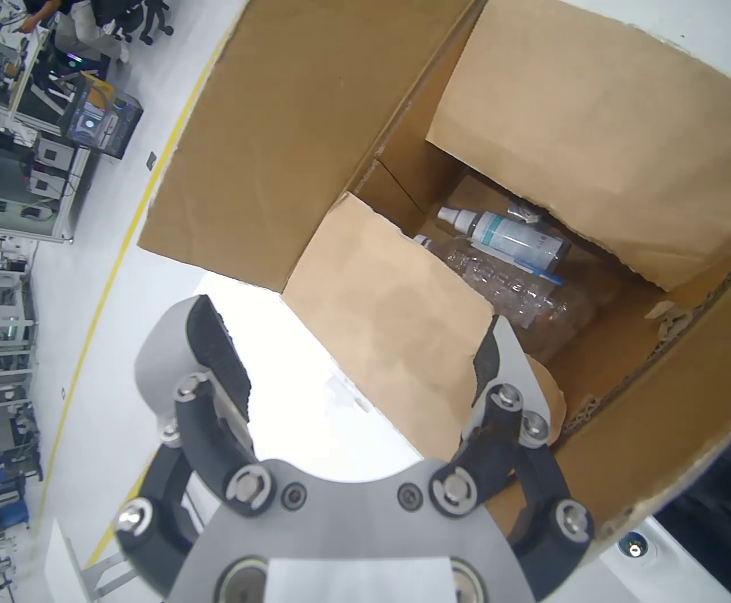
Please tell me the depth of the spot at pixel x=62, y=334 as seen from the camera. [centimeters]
260.7 centimeters.

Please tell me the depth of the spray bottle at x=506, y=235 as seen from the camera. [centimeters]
28.1 centimeters.

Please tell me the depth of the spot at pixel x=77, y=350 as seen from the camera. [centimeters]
239.5 centimeters.

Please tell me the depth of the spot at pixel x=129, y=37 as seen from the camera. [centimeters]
204.8 centimeters.

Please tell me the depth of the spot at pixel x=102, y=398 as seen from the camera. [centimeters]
213.6 centimeters.

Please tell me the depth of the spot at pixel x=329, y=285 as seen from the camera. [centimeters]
24.3 centimeters.

